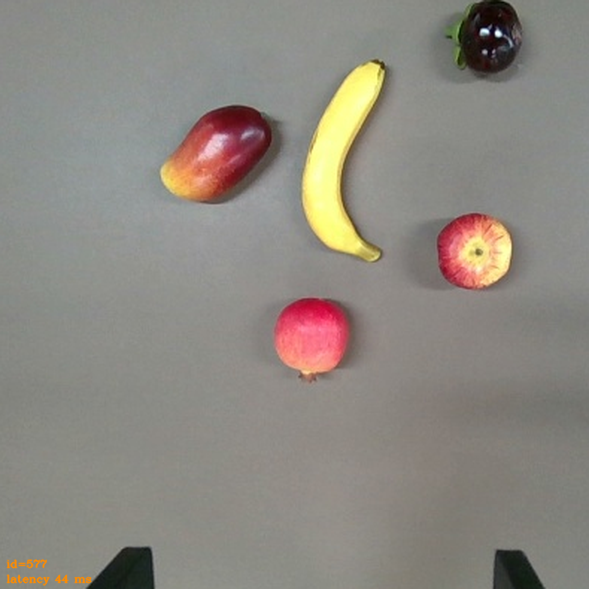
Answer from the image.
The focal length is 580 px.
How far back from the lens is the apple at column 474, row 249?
About 54.7 centimeters from the camera.

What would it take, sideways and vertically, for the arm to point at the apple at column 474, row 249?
That's 11.9 centimeters to the right and 13.4 centimeters up.

